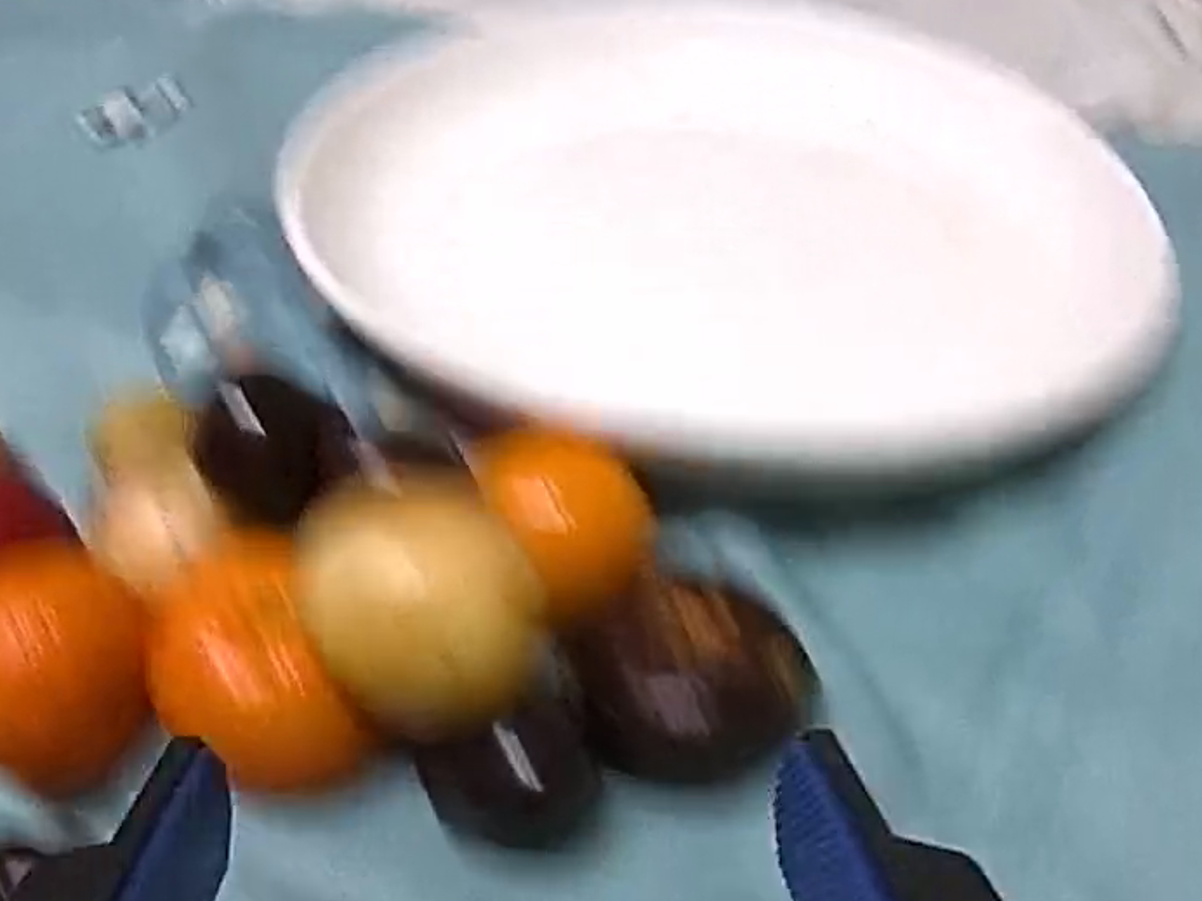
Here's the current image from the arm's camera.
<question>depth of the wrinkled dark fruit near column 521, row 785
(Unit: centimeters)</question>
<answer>16.9 cm.</answer>
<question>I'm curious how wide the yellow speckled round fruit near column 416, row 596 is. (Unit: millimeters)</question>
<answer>It measures about 35 mm.</answer>
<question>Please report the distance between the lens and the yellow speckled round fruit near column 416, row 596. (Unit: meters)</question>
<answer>The camera is 0.158 m from the yellow speckled round fruit near column 416, row 596.</answer>
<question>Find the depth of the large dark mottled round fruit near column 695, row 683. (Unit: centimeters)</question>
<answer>Looks like 18.3 cm.</answer>
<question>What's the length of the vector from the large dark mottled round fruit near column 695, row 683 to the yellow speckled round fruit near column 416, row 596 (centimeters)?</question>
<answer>Best guess: 5.6 cm.</answer>
